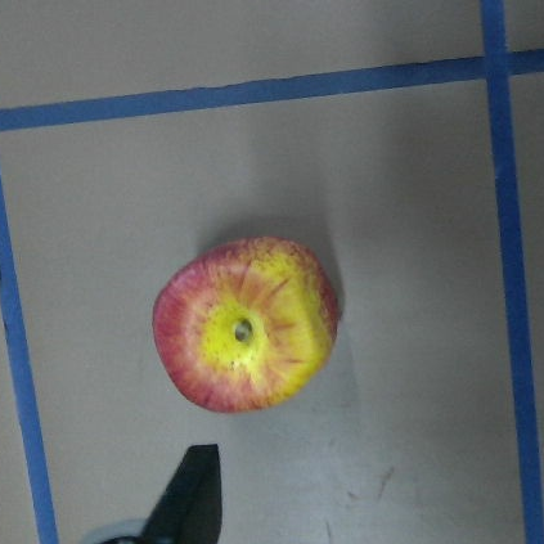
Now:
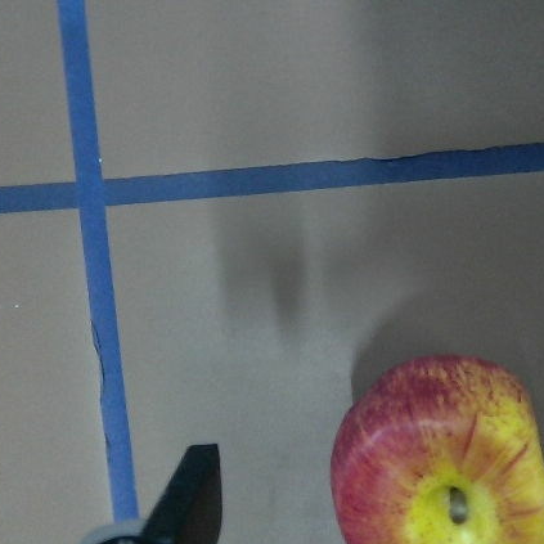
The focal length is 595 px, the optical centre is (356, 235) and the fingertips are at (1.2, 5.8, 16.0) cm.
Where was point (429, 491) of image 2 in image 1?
[221, 319]
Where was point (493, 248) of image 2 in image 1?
[299, 157]
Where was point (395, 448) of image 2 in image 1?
[191, 285]
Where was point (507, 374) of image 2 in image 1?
[295, 244]
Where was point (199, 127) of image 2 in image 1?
[68, 65]
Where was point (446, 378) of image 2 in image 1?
[243, 243]
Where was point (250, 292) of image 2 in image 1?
[114, 198]
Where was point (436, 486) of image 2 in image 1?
[227, 316]
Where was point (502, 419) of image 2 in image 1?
[270, 263]
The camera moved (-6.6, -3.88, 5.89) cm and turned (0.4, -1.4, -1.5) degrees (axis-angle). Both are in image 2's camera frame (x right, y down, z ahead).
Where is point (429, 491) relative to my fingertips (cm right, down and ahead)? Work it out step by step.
Match in image 1: (221, 319)
Lens distortion: small
Corrected for the turn = (221, 319) rotated by (-0.4, 1.4, 1.5) degrees = (234, 319)
Shift in x = 234 - 429 = -195 px
Pixels from centre = 234 - 356 = -122 px
Depth = (focal length * move right - pixels from centre * move ahead) / shift = (595 * (-6.6) - (-122) * 5.89) / (-195) = (-3927 - (-718.58)) / (-195) = -3208.42 / (-195) = 16.5 cm
Right of the camera = (x - centre x) * depth / focal length = (429 - 356) * 16.5 / 595 = 2.0 cm
Down from the camera = (y - centre y) * depth / focal length = (491 - 235) * 16.5 / 595 = 7.1 cm
From the fingertips = (right, down, depth) - fingertips = (2.0, 7.1, 16.5) - (1.2, 5.8, 16.0) = (0.8, 1.3, 0.5) cm
Between the fingers? maybe
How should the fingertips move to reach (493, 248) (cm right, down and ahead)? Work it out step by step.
Match in image 1: (299, 157)
Lens distortion: small
Corrected for the turn = (299, 157) rotated by (-0.4, 1.4, 1.5) degrees = (316, 160)
Shift in x = 316 - 493 = -177 px
Pixels from centre = 316 - 356 = -40 px
Depth = (focal length * move right - pixels from centre * move ahead) / shift = (595 * (-6.6) - (-40) * 5.89) / (-177) = (-3927 - (-235.6)) / (-177) = -3691.4 / (-177) = 20.9 cm
Right of the camera = (x - centre x) * depth / focal length = (493 - 356) * 20.9 / 595 = 4.8 cm
Down from the camera = (y - centre y) * depth / focal length = (248 - 235) * 20.9 / 595 = 0.5 cm
From the fingertips = (right, down, depth) - fingertips = (4.8, 0.5, 20.9) - (1.2, 5.8, 16.0) = (3.6, -5.3, 4.9) cm
Between the fingers? no
